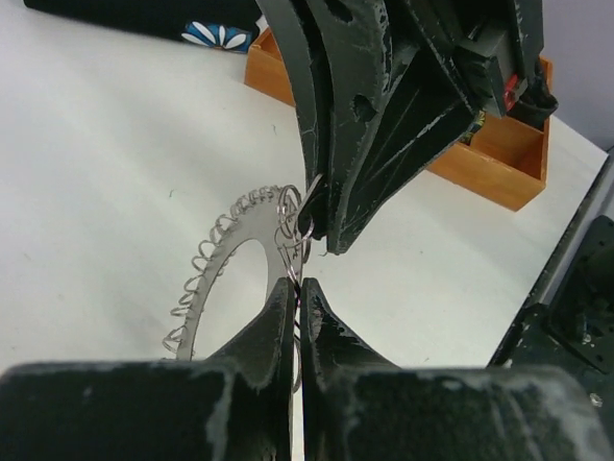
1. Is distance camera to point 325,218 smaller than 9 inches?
Yep
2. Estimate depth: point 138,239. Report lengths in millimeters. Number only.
337
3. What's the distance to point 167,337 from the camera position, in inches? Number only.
11.9
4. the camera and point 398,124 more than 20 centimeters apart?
Nope
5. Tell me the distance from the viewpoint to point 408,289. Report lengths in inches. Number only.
14.7
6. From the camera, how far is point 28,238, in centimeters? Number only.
31.6
